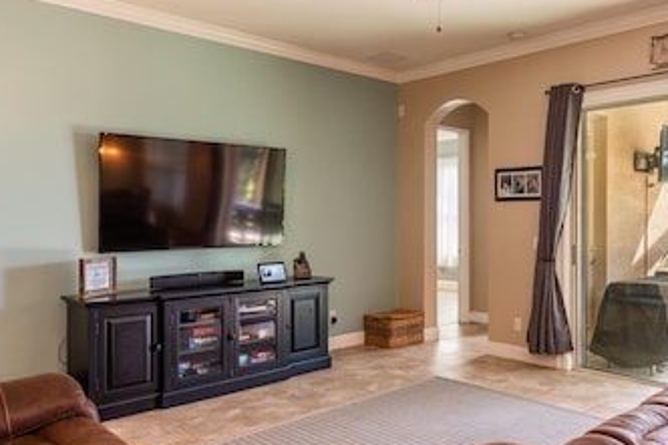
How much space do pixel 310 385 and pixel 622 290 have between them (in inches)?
105

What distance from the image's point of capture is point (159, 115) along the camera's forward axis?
15.9 ft

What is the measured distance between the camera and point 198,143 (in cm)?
482

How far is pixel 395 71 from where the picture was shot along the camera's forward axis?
622cm

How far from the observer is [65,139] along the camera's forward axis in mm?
4479

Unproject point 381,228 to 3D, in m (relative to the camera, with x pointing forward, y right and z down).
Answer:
(6.26, 0.53, 0.06)

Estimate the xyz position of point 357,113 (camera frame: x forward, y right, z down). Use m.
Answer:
(6.05, 0.27, -1.10)

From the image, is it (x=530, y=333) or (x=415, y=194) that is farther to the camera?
(x=415, y=194)

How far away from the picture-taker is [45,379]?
2561 millimetres

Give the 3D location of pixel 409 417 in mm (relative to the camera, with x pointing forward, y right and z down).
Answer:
(3825, 508, 1271)

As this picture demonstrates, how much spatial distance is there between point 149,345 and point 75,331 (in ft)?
1.64

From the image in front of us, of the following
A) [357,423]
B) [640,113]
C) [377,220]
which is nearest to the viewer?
[357,423]

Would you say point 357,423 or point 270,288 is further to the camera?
point 270,288

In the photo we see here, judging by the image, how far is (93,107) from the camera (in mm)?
4574

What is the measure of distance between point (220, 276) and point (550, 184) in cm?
281

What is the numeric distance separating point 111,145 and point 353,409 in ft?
8.21

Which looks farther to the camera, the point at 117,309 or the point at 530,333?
the point at 530,333

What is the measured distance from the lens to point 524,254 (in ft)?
16.9

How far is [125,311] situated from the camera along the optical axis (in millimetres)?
4155

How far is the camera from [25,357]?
433cm

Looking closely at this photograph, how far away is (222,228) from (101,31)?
65.7 inches

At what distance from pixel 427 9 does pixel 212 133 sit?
2.03 meters

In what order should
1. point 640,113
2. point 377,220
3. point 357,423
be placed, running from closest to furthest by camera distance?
point 357,423 < point 640,113 < point 377,220
